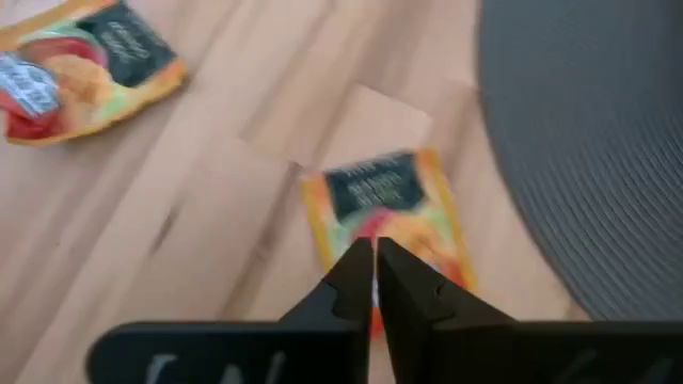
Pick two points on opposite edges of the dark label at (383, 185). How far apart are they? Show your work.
Actual size ≈ 4.2 cm
Opposite edges: (332, 198), (417, 178)
Apparent size = √((417 − 332)² + (198 − 178)²) = 87 px
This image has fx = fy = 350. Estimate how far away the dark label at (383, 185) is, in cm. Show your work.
Depth = focal length × actual size ÷ apparent size = 350 × 4.2 ÷ 87 = 16.9 cm
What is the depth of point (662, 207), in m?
0.180
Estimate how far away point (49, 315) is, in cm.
13.2
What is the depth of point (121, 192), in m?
0.145
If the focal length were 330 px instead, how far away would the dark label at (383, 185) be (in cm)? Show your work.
Depth = focal length × actual size ÷ apparent size = 330 × 4.2 ÷ 87 = 15.9 cm
